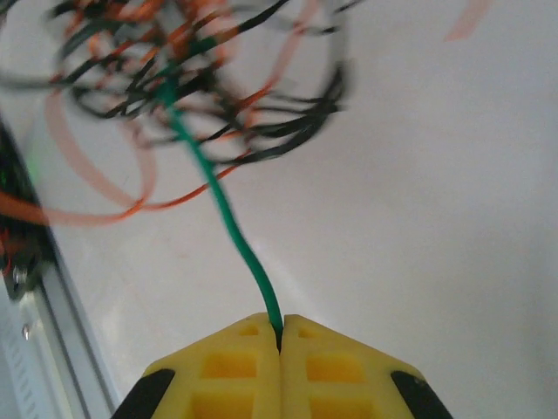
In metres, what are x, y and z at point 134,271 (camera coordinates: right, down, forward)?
(-0.099, 0.043, 0.237)

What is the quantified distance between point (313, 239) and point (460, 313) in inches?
2.75

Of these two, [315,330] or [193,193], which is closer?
[315,330]

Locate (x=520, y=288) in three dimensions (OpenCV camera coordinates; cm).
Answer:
(8.9, 2.9, 12.4)

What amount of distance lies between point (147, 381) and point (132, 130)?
22.9 cm

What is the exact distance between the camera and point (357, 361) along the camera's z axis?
0.07m

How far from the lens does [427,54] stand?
0.15m

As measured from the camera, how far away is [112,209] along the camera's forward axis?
258 mm

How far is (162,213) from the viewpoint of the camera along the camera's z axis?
0.746 ft

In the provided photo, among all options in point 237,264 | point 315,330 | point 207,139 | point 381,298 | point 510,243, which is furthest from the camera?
point 207,139

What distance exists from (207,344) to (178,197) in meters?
0.16

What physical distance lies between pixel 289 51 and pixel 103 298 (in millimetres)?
215

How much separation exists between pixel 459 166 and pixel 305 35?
105 mm

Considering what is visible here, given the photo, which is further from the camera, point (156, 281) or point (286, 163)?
point (156, 281)

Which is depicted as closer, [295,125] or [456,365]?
[456,365]

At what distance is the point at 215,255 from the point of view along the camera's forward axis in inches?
7.87

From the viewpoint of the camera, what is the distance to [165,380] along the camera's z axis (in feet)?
0.20

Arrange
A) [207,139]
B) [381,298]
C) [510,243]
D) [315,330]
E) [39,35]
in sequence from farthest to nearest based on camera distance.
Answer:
[39,35], [207,139], [381,298], [510,243], [315,330]

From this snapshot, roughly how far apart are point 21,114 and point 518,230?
442mm

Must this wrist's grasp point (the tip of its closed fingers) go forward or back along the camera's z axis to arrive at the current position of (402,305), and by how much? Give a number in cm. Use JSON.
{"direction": "forward", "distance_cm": 5.0}

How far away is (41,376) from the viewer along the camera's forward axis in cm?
28.6

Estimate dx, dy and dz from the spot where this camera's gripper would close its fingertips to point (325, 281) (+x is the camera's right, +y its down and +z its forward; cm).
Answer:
(2.2, 0.1, 6.9)

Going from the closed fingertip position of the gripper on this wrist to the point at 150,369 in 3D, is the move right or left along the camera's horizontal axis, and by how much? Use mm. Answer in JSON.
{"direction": "left", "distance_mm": 25}

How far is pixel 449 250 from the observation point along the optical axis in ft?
0.45

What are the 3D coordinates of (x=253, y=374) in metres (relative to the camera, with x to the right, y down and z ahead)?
(-0.005, 0.035, 0.073)

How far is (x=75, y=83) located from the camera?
11.96 inches

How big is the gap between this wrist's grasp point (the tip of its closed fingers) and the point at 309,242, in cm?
7.9
